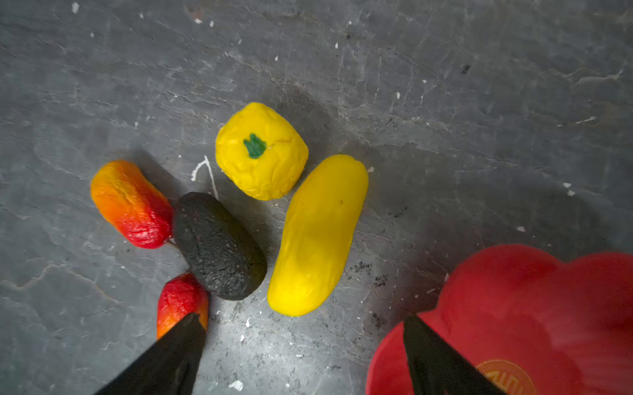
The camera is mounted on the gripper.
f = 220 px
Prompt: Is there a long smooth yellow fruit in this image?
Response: yes

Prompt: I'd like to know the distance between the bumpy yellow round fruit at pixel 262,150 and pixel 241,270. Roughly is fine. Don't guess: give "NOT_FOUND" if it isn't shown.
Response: 0.08 m

